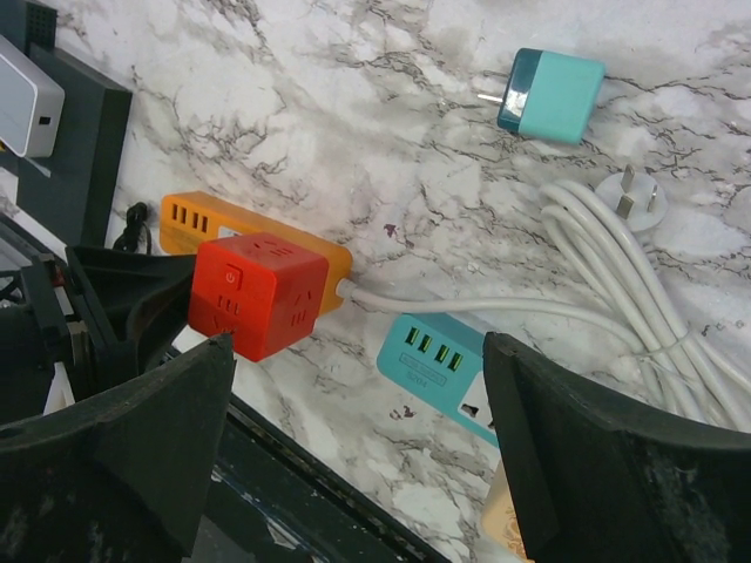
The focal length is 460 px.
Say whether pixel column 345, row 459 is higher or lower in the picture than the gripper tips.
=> In the picture, pixel column 345, row 459 appears lower than the gripper tips.
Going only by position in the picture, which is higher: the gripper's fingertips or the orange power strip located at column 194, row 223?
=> In the picture, the orange power strip located at column 194, row 223 appears higher than the gripper's fingertips.
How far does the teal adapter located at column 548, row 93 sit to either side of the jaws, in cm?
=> Looks like 9.4 cm to the right.
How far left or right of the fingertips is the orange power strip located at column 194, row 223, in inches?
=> About 5.3 in to the left, I think.
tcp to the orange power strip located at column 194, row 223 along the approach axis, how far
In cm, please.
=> 18.2 cm or so.
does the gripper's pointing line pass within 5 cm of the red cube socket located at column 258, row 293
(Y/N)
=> N
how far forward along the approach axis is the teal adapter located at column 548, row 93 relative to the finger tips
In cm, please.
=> Approx. 14.4 cm.
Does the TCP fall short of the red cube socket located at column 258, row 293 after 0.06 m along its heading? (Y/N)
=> Y
